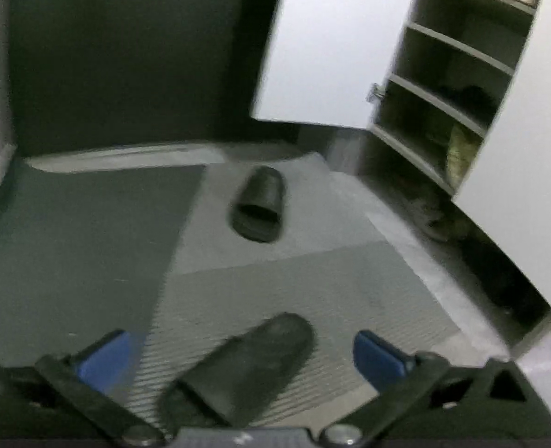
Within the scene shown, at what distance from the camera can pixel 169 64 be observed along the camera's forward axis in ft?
2.69

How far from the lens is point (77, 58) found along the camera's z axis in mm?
681

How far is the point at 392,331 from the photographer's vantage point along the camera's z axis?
0.62 metres

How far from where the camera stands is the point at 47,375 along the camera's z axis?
0.07m

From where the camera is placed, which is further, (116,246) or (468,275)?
(468,275)

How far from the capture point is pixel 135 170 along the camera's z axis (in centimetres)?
82.5

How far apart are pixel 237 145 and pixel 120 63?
450 mm

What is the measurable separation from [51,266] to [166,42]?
620 millimetres

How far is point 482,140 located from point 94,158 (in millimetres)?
1020

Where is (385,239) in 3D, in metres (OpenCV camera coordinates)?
(0.291, 0.038, 0.875)

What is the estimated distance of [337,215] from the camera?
0.89 m

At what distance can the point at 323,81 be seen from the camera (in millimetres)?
841

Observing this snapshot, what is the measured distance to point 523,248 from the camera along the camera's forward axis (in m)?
0.62

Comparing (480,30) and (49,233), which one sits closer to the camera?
(49,233)

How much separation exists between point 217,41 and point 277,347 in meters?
0.79

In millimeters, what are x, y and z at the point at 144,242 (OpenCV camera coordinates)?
(-257, 33, 641)
